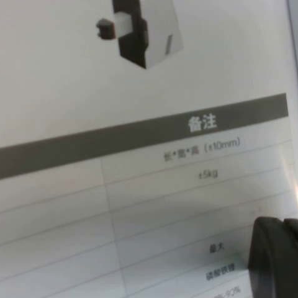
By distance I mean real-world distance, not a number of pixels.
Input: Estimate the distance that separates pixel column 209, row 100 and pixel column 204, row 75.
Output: Approx. 0.9 centimeters
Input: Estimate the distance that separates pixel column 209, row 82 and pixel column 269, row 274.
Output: Approx. 6.9 centimeters
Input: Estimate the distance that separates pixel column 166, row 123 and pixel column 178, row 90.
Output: Approx. 1.2 centimeters
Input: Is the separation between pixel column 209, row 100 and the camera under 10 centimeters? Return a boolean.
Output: False
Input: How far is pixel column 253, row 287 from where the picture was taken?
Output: Approx. 11.1 centimeters
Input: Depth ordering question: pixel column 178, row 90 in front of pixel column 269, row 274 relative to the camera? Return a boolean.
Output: False
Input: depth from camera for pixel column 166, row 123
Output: Approx. 12.9 centimeters
